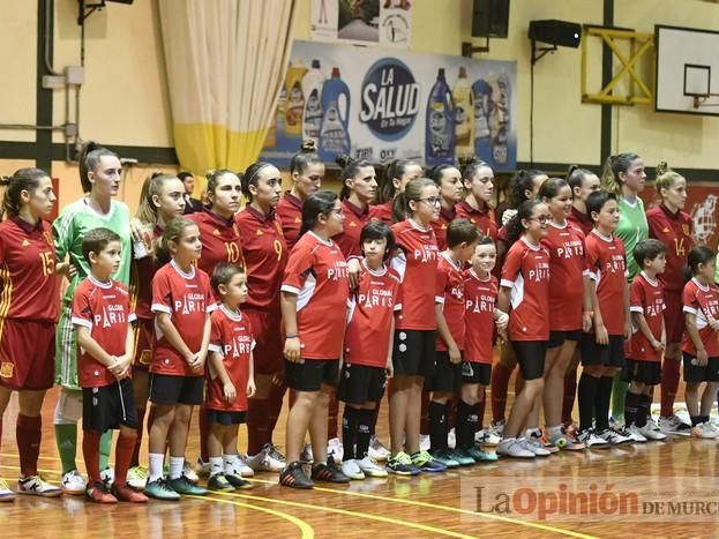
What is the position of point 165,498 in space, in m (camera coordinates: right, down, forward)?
(-0.96, 1.13, 11.34)

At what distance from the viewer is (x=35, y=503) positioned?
11122 mm

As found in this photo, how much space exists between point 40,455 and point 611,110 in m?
19.3

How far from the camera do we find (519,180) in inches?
595

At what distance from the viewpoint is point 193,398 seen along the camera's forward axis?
1151cm

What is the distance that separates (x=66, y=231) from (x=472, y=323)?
2.93 m

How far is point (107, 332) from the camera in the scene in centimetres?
1112

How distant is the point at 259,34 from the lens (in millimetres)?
24420

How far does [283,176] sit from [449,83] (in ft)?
11.9

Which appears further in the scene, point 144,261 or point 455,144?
point 455,144

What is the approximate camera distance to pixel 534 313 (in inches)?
543

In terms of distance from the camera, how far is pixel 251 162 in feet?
80.7

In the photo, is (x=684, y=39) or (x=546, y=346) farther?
(x=684, y=39)

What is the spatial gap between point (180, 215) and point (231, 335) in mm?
679

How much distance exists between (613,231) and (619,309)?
802mm

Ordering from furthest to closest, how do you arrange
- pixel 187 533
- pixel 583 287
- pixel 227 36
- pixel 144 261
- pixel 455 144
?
pixel 455 144 > pixel 227 36 > pixel 583 287 > pixel 144 261 > pixel 187 533

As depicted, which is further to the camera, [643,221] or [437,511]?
[643,221]

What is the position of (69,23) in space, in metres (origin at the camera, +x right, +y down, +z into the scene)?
(-2.97, -2.52, 23.56)

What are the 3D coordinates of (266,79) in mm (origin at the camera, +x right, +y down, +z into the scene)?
(-1005, -2047, 24742)

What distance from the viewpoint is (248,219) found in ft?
41.6

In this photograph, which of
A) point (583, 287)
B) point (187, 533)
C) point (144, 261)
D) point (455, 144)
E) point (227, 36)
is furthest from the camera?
point (455, 144)

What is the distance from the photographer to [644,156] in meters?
32.1

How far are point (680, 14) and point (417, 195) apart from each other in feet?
66.0
